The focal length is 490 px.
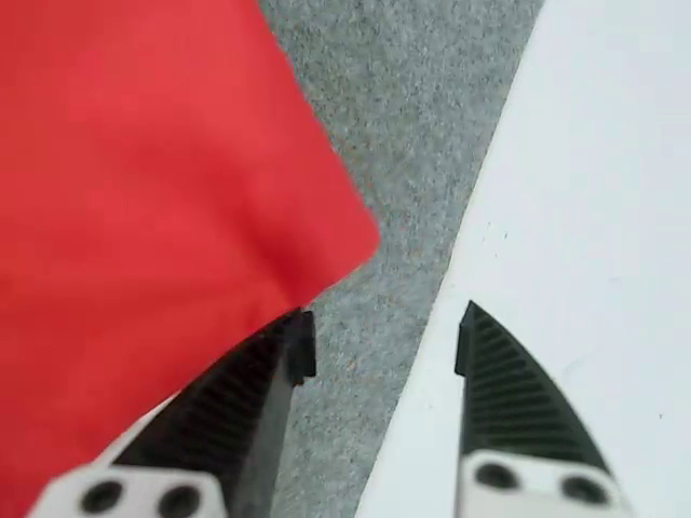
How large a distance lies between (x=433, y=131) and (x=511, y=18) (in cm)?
10.8

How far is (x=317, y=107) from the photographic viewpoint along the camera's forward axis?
0.273 meters

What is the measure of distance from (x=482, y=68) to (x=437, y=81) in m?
0.049

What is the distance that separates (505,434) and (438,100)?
28.8 centimetres

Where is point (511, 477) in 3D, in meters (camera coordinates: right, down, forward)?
(0.027, 0.035, 0.076)

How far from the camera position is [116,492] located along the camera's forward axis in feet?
0.244

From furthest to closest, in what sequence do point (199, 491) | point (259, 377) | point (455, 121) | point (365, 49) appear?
point (455, 121) → point (365, 49) → point (259, 377) → point (199, 491)

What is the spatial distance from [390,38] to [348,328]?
7.50 inches

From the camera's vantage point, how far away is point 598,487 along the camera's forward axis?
74 mm

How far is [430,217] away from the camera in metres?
0.366

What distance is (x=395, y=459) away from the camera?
0.381 meters

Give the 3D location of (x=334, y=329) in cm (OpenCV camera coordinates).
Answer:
(-0.4, 5.3, 33.7)

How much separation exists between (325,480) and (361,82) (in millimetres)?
280

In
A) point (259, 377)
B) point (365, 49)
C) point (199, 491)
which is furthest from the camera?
point (365, 49)

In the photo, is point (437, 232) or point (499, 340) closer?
point (499, 340)

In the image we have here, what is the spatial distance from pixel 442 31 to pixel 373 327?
8.18 inches

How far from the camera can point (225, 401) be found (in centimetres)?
9.9

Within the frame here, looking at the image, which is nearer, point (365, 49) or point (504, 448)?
point (504, 448)

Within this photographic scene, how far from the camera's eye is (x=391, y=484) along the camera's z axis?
379mm

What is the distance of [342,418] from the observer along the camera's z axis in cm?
36.6

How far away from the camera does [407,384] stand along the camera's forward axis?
385 mm

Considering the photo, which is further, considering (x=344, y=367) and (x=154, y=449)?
(x=344, y=367)

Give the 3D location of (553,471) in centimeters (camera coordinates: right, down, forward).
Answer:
(3.3, 3.3, 7.5)
